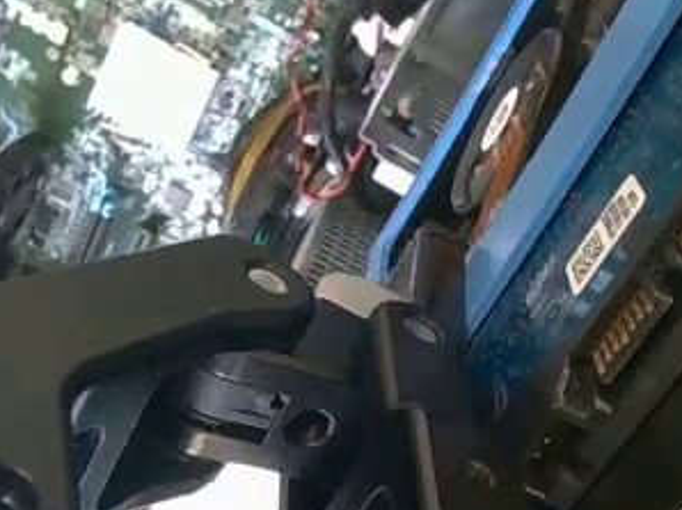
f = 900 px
The offset in depth of the spot at x=152, y=51 relative to the spot at x=534, y=369 is 0.32 metres.
The Euclidean distance from the spot at x=632, y=483 to the spot at x=465, y=401 measures 0.02 metres.
The z-distance from the camera to the spot at x=488, y=152 is 0.16 metres.
The depth of the spot at x=632, y=483 is 0.10 metres.
For the spot at x=465, y=401 versus the spot at x=513, y=117, closer to the camera is the spot at x=465, y=401.
In the real scene, the spot at x=513, y=117 and the spot at x=534, y=369 are separated by 0.06 metres, point to point.
Along the camera's viewing axis, the spot at x=591, y=380 is 0.10 metres out.
Measured in 3D, the distance from the spot at x=152, y=51 to the spot at x=488, y=152 is 0.29 metres.
